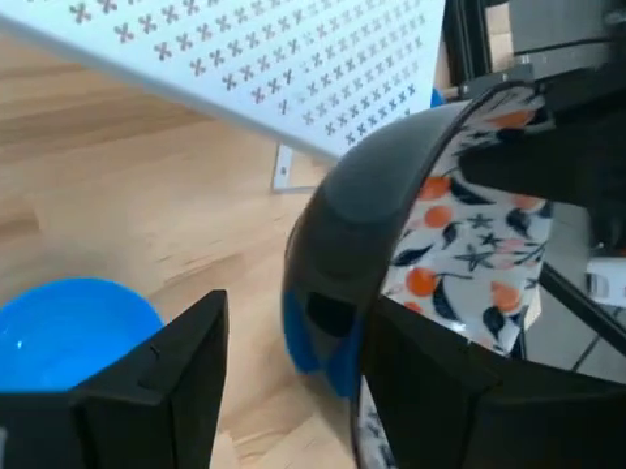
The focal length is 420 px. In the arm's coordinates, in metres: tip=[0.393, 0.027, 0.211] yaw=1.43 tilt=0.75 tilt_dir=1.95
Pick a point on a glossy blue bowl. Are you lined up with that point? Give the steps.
Glossy blue bowl: pixel (63, 331)
Where the gripper would land, going straight down: (295, 312)
Offset right in the picture ≈ -0.004 m
Offset up in the picture ≈ -0.042 m
Picture right, in the arm's axes = (cos(yaw), sin(yaw)) = (cos(1.43), sin(1.43)) = (0.140, 0.990)
Picture up, in the arm's axes = (-sin(yaw), cos(yaw)) = (-0.990, 0.140)
Move = offset right * picture right + offset up * picture up = -0.004 * (0.140, 0.990) + (-0.042) * (-0.990, 0.140) = (0.041, -0.010) m
Target = tip + move = (0.393, 0.027) + (0.041, -0.010) = (0.434, 0.017) m
Distance to move = sqrt(0.041^2 + (-0.010)^2) = 0.042 m
Lined up (within 0.02 m)? 0.042 >= 0.02, so no
